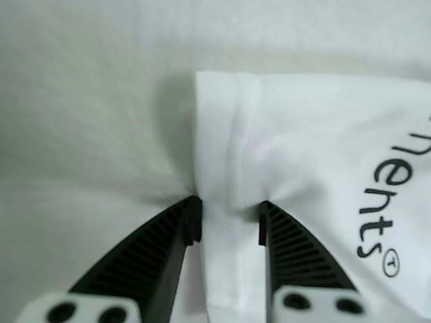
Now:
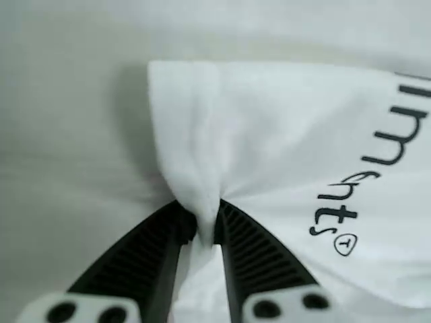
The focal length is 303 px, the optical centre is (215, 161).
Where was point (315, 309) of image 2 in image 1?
on the gripper
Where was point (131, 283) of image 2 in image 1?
on the gripper
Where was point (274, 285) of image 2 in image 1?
on the gripper
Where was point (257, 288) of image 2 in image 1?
on the gripper
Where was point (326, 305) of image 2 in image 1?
on the gripper
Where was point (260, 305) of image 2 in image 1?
on the gripper
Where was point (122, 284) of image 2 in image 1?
on the gripper
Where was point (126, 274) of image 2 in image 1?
on the gripper
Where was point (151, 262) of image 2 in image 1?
on the gripper
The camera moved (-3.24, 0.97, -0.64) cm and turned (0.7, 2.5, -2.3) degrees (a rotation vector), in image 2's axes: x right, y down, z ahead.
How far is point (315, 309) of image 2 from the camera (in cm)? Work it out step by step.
In image 1: it moves with the camera, so can't triangulate
Depth by eye ≈ 8.3 cm
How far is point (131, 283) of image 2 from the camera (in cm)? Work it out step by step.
In image 1: it moves with the camera, so can't triangulate
Depth by eye ≈ 9.3 cm
